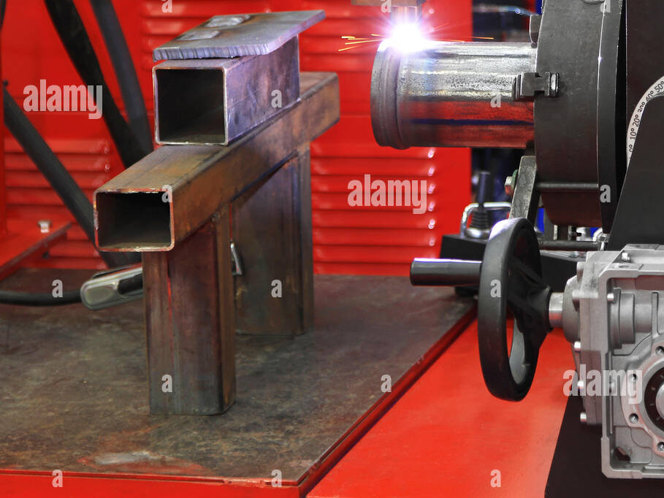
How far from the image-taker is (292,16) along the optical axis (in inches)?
61.5

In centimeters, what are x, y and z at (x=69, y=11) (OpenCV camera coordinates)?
(-42, -38, 204)

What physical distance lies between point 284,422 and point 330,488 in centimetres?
17

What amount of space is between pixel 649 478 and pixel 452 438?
13.7 inches

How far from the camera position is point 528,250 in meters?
1.10

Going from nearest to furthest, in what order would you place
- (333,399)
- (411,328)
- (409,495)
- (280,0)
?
(409,495)
(333,399)
(411,328)
(280,0)

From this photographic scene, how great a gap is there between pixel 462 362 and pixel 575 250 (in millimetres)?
398

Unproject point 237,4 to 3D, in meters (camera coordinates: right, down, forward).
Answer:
(-0.16, -0.42, 2.17)

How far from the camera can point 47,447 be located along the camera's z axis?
1311mm

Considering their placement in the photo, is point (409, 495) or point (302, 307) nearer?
point (409, 495)

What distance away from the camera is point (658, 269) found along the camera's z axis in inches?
38.2

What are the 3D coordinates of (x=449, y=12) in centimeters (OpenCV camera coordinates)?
(20, -40, 209)

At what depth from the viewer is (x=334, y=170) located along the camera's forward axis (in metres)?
2.20

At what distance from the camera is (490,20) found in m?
2.53

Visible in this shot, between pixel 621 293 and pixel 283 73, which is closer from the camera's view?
pixel 621 293

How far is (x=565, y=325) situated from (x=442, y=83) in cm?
34

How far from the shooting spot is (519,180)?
1.20m

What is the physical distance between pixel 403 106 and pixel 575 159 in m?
0.21

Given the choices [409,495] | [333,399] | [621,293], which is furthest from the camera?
[333,399]

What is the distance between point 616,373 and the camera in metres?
0.98

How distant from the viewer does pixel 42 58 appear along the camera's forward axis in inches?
88.2

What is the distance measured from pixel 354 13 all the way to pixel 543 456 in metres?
1.08

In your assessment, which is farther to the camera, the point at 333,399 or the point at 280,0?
the point at 280,0
